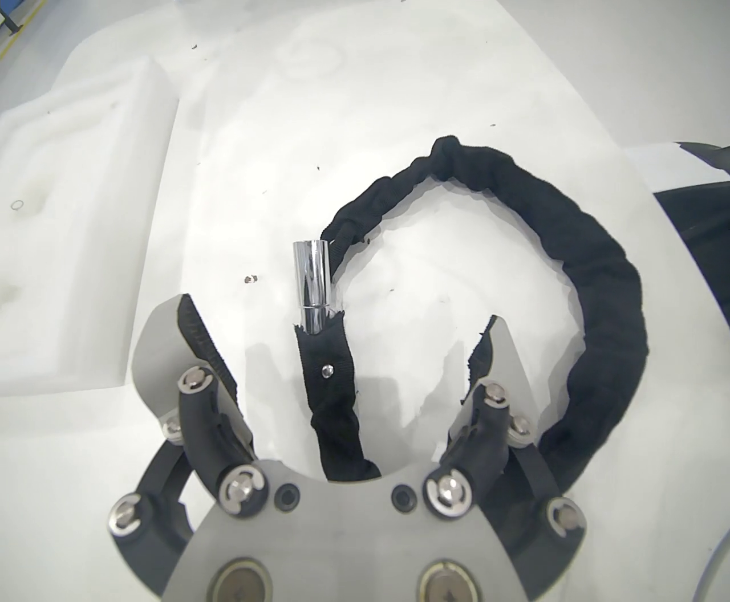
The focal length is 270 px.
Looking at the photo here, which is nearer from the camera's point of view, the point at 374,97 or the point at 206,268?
the point at 206,268

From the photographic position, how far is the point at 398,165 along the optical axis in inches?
8.12

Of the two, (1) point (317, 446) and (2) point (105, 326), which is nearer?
(1) point (317, 446)

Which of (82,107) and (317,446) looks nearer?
(317,446)

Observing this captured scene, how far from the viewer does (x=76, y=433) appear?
0.163 m

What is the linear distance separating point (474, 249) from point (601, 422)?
111 mm

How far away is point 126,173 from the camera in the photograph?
0.663ft

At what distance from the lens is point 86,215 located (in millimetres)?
173

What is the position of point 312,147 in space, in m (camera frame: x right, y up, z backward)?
(-0.031, 0.132, -0.224)

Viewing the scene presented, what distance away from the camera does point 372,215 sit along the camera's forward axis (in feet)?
0.568

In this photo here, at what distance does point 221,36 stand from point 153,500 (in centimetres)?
46.8

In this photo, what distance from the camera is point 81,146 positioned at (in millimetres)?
219

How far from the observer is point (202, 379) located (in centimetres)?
8.3

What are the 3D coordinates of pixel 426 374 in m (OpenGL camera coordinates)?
(0.043, -0.038, -0.151)

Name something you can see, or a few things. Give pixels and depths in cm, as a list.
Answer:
- chrome cylinder (311, 281): 14.3 cm

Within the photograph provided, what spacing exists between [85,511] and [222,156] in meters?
0.273

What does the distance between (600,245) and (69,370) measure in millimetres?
297

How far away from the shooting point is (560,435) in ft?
0.381
